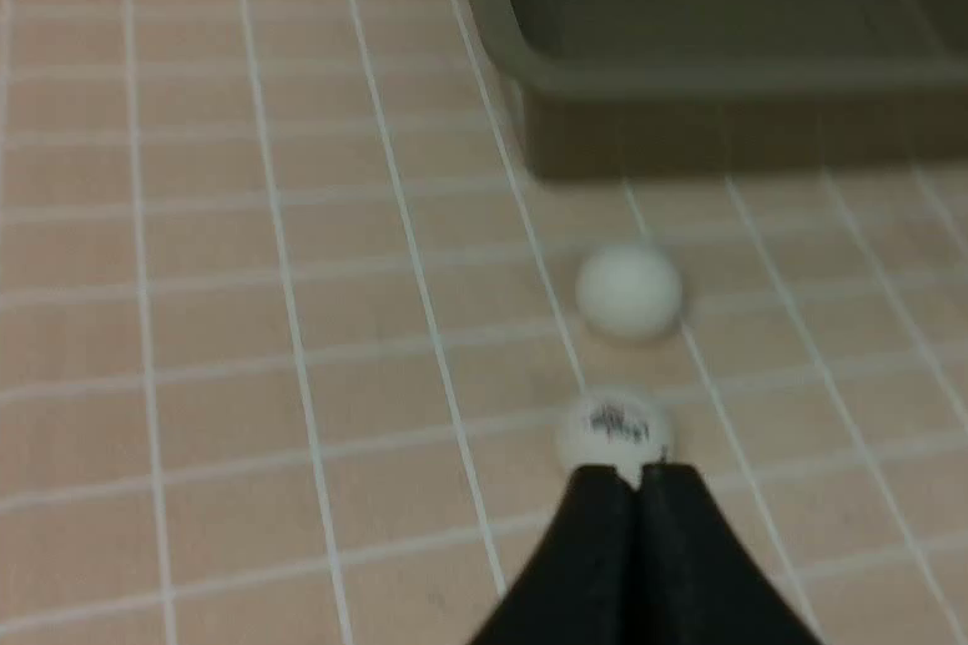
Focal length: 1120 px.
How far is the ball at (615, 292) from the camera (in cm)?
43.3
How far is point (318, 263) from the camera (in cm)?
43.4
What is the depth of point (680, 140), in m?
0.459
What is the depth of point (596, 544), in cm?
9.6
